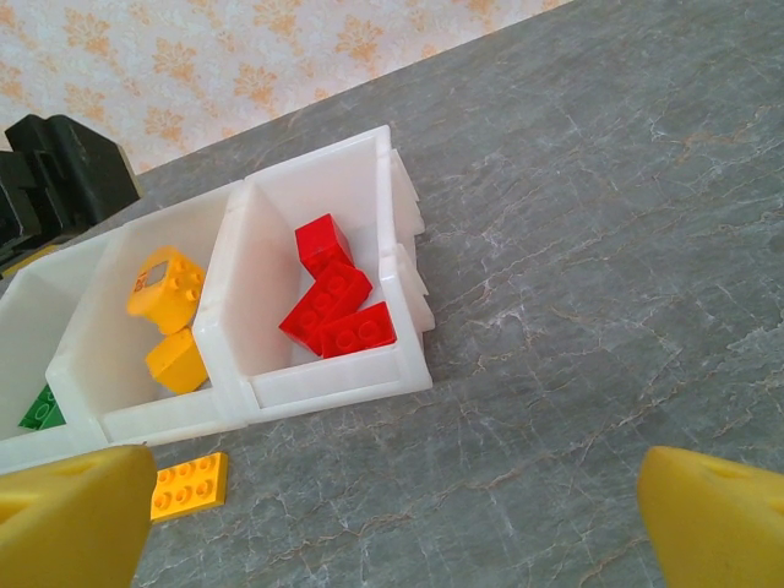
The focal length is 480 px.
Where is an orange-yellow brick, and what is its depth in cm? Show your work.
Location: (191, 486)
Opposite edges: (182, 463), (196, 512)
Apparent size = √((196 - 182)² + (512 - 463)²) = 51 px
Real size ≈ 3.3 cm
Distance = focal length × real size / apparent size = 480 × 3.3 / 51 = 31.1 cm
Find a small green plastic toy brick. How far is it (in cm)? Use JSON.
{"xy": [44, 415], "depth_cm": 38.0}
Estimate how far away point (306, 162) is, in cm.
34.8
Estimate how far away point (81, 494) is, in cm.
7.3
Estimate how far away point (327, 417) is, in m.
0.308
